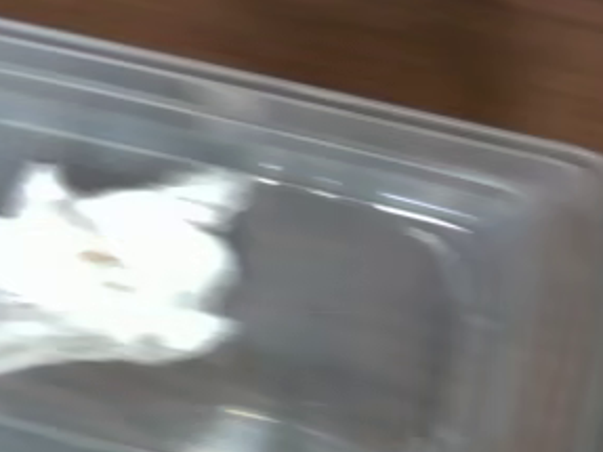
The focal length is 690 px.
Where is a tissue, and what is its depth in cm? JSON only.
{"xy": [80, 278], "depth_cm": 26.7}
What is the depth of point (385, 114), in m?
0.27
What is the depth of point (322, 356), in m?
0.26
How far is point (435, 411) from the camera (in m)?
0.26
